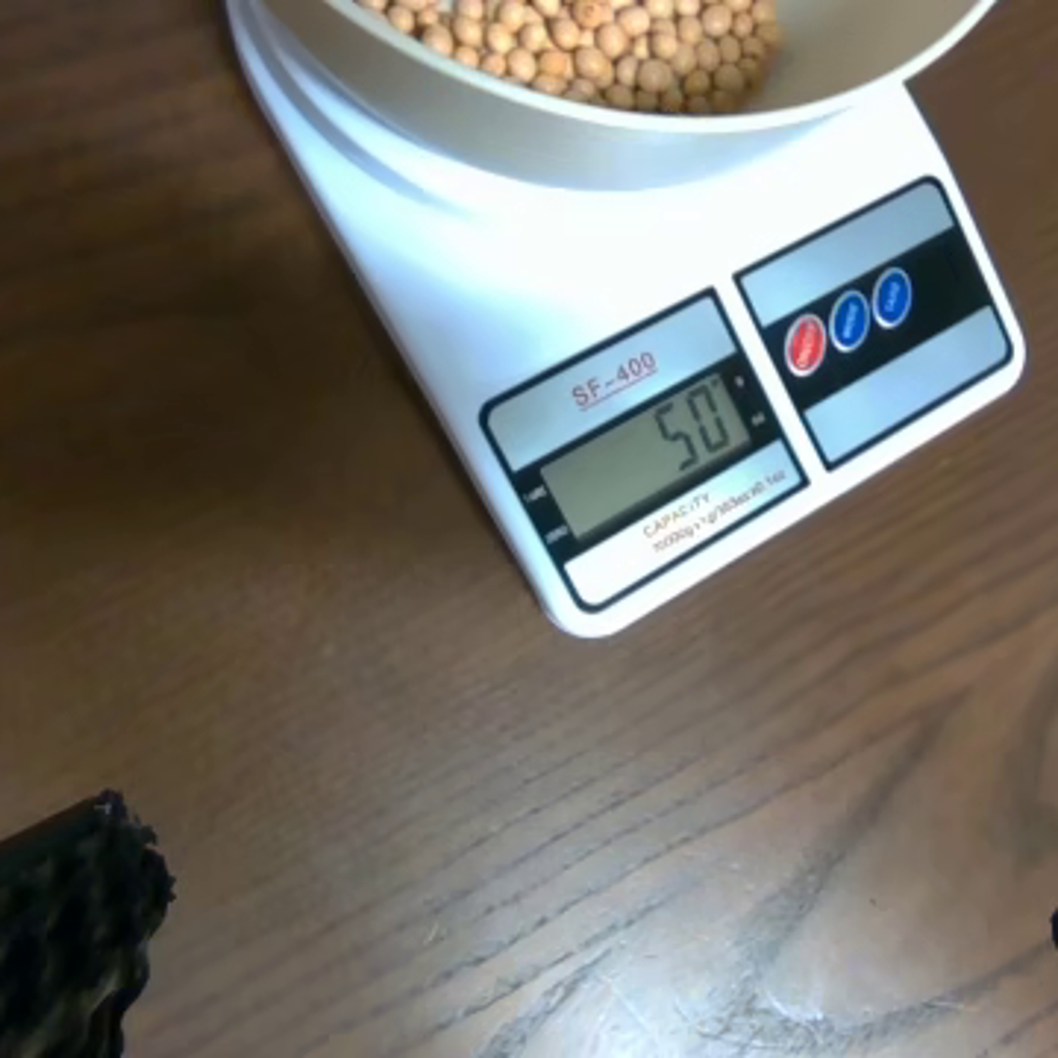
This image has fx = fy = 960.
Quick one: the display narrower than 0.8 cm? no
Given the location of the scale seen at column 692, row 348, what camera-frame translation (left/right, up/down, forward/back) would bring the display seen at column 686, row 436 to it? right 0.1 cm, up 2.1 cm and forward 0.1 cm
